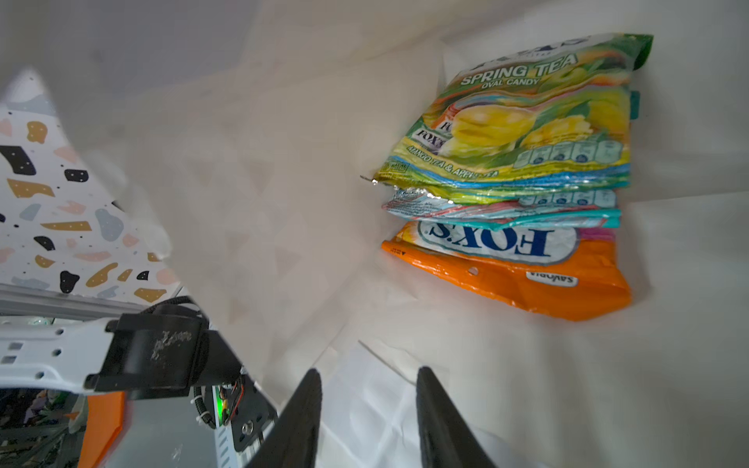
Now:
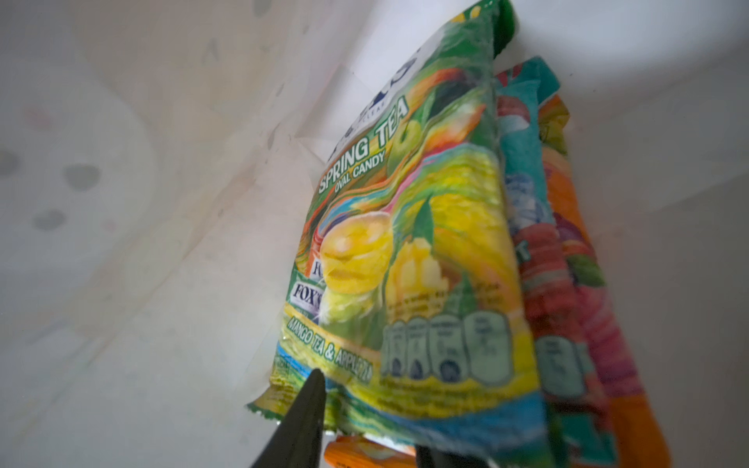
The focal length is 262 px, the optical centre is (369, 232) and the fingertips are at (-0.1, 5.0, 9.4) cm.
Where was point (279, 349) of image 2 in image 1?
[398, 158]
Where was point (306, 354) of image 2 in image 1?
[425, 165]
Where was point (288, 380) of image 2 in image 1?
[403, 174]
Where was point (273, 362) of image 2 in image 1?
[386, 164]
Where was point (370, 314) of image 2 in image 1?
[495, 155]
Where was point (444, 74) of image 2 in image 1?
[612, 54]
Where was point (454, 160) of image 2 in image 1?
[610, 90]
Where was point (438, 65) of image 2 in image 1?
[608, 49]
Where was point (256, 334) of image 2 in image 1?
[376, 146]
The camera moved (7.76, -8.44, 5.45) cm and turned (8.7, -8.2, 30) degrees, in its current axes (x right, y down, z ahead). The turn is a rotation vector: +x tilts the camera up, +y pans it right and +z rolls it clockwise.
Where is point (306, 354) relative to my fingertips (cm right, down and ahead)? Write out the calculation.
Match in image 1: (425, 165)
Lens distortion: small
Without the rotation = (425, 165) rotated by (-8.7, 8.2, -30) degrees = (430, 175)
Shift in y = 175 - 354 = -179 px
Pixels from centre = 175 - 232 = -57 px
Depth = (focal length * move down - pixels from centre * move ahead) / shift = (262 * (-8.44) - (-57) * 5.45) / (-179) = (-2211.28 - (-310.65)) / (-179) = -1900.63 / (-179) = 10.6 cm
Right of the camera ≈ -2.5 cm
Down from the camera ≈ 4.6 cm
From the fingertips = (right, down, depth) - fingertips = (-2.5, 4.6, 10.6) - (-0.1, 5.0, 9.4) = (-2.4, -0.4, 1.2) cm
Between the fingers? maybe
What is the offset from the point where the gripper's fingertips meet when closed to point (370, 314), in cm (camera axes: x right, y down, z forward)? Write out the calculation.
Match in image 1: (495, 155)
Lens distortion: small
Without the rotation = (495, 155) rotated by (-8.7, 8.2, -30) degrees = (487, 129)
Shift in y = 129 - 314 = -185 px
Pixels from centre = 129 - 232 = -103 px
Depth = (focal length * move down - pixels from centre * move ahead) / shift = (262 * (-8.44) - (-103) * 5.45) / (-185) = (-2211.28 - (-561.35)) / (-185) = -1649.93 / (-185) = 8.9 cm
Right of the camera ≈ 0.1 cm
Down from the camera ≈ 2.6 cm
From the fingertips = (right, down, depth) - fingertips = (0.1, 2.6, 8.9) - (-0.1, 5.0, 9.4) = (0.2, -2.4, -0.5) cm
Between the fingers? no
